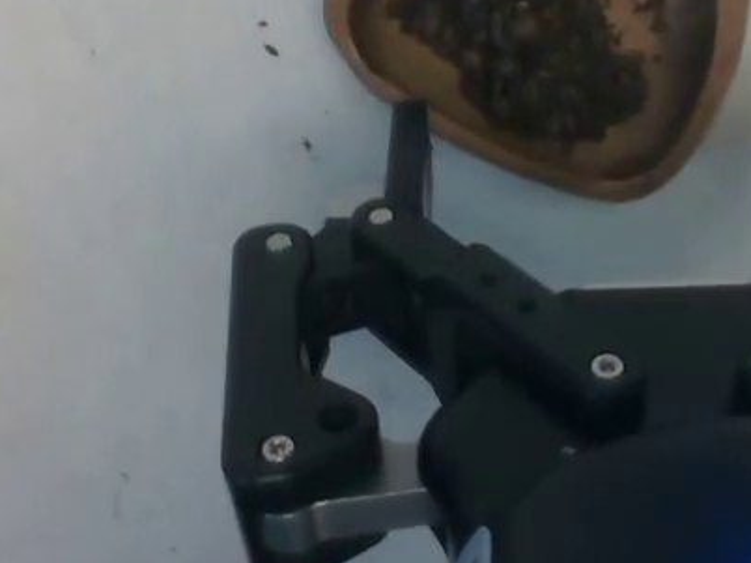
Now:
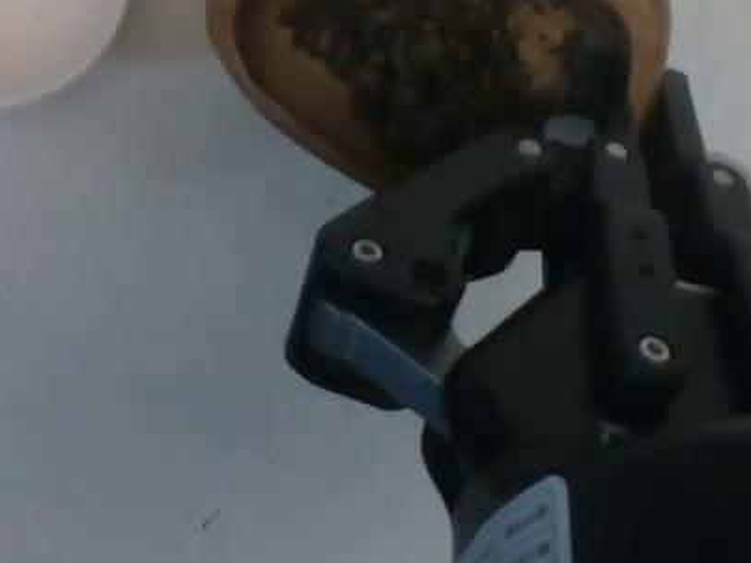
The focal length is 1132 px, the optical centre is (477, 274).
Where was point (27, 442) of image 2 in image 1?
out of view
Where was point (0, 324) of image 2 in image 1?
out of view
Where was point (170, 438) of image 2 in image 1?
out of view
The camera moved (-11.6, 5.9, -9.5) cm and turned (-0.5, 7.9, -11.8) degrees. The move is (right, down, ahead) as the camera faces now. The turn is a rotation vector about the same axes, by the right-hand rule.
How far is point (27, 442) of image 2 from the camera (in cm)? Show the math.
Match in image 1: out of view, so can't triangulate
Depth ≈ 51.7 cm
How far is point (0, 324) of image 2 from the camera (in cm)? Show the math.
Match in image 1: out of view, so can't triangulate
Depth ≈ 47.8 cm
